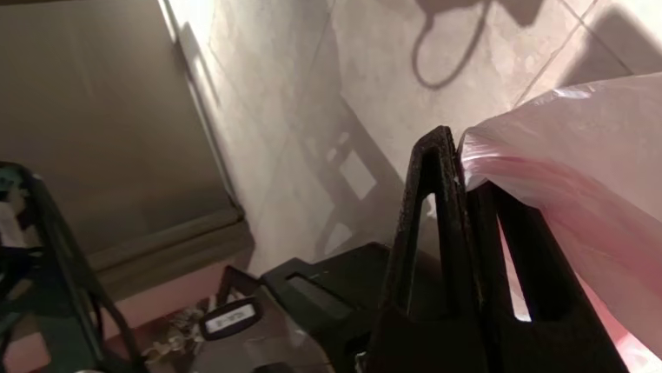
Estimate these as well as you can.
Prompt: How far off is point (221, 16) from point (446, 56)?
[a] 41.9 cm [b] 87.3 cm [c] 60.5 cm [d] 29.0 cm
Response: c

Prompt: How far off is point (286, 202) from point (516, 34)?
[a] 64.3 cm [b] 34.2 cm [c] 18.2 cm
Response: a

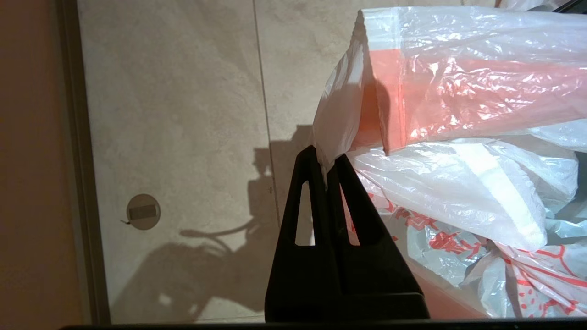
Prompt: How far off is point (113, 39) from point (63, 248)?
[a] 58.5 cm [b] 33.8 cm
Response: b

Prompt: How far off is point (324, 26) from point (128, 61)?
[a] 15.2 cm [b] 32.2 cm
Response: b

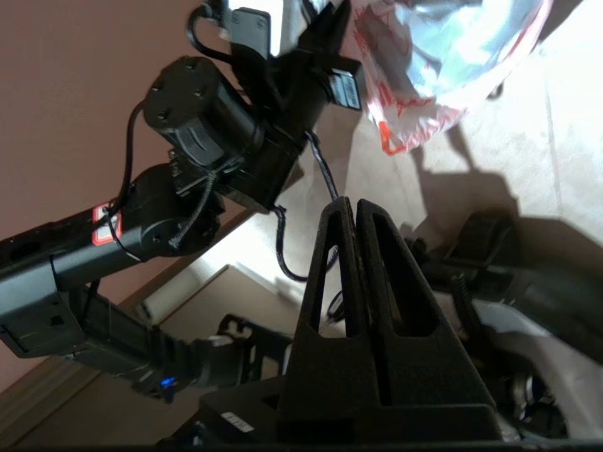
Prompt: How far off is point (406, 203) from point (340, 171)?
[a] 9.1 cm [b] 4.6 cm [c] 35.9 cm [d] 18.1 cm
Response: d

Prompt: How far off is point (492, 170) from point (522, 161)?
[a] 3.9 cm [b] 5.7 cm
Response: b

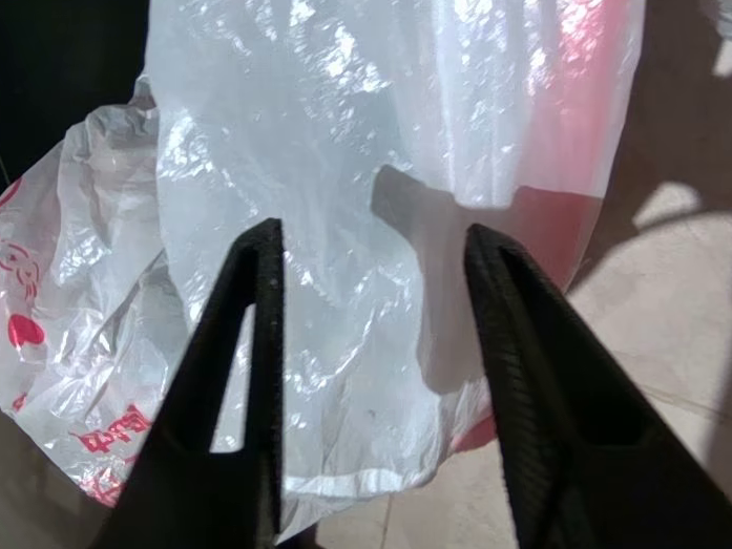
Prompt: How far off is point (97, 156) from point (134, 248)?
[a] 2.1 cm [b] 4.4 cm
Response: b

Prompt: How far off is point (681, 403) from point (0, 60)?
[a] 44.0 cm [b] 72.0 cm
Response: a

